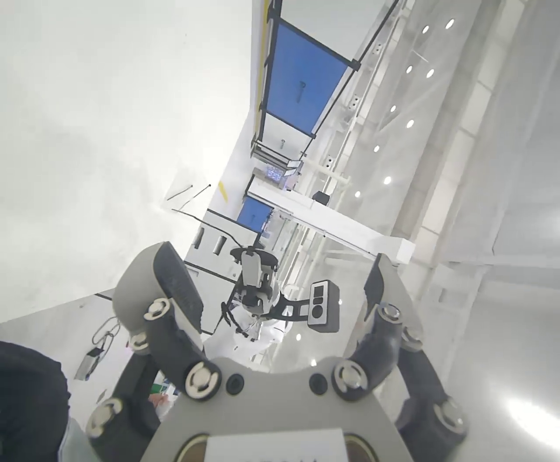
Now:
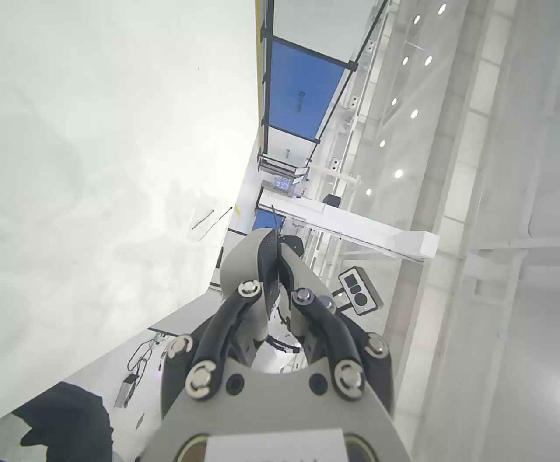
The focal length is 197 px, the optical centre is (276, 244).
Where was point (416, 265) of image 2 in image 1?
[391, 269]
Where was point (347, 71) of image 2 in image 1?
[350, 69]
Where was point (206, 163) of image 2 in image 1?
[187, 136]
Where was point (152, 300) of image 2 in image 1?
[118, 262]
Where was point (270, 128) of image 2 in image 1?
[268, 115]
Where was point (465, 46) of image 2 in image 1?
[466, 64]
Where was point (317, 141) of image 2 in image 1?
[313, 135]
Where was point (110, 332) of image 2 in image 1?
[71, 283]
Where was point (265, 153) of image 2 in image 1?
[260, 140]
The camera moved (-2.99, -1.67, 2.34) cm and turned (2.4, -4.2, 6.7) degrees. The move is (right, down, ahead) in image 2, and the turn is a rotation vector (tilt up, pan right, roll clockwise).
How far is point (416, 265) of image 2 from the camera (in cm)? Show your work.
Match in image 1: (391, 269)
Lens distortion: small
With the camera's turn undone = (391, 269) rotated by (-2.4, 4.2, -6.7) degrees = (415, 264)
Parallax in x = 415 - 416 = -1 px, too small to triangulate
Depth ~ 368.0 cm
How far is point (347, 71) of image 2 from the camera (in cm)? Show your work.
Match in image 1: (350, 69)
Lens distortion: small
With the camera's turn undone = (350, 69) rotated by (-2.4, 4.2, -6.7) degrees = (343, 71)
Parallax in x = 343 - 347 = -4 px, too small to triangulate
Depth ~ 180.7 cm
